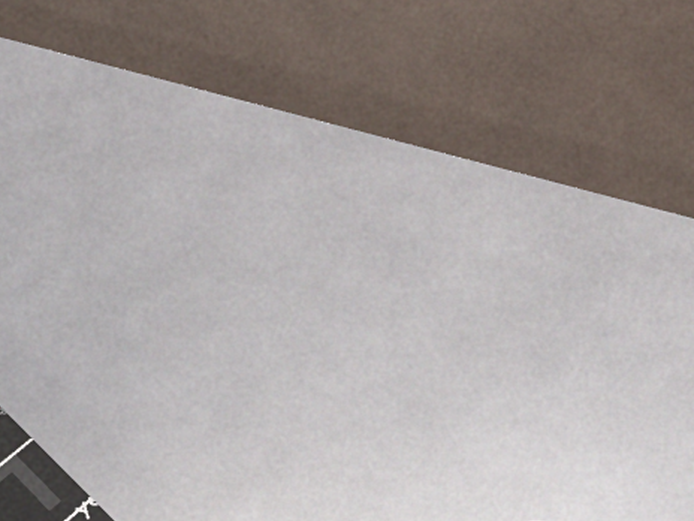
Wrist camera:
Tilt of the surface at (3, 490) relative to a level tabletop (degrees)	0 deg
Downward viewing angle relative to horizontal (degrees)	51 deg
